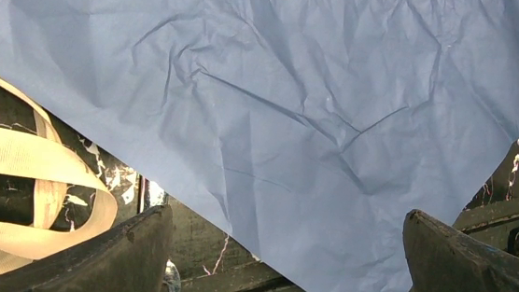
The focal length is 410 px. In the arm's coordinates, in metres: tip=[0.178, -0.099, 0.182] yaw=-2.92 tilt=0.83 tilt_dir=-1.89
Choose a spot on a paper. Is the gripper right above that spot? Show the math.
Paper: at (315, 78)
Where the gripper would land: (177, 154)
Gap right in the picture ~ 0.113 m
Gap up in the picture ~ 0.055 m
Picture right, in the arm's axes = (cos(yaw), sin(yaw)) = (cos(-2.92), sin(-2.92)) = (-0.976, -0.220)
Picture up, in the arm's axes = (-sin(yaw), cos(yaw)) = (0.220, -0.976)
Move = gap right * picture right + gap up * picture up = 0.113 * (-0.976, -0.220) + 0.055 * (0.220, -0.976) = (-0.098, -0.079) m
Goal = tip + move = (0.178, -0.099) + (-0.098, -0.079) = (0.080, -0.178) m
Length of the move = sqrt((-0.098)**2 + (-0.079)**2) = 0.126 m
Lined up (within 0.02 m)? 0.126 >= 0.02, so no
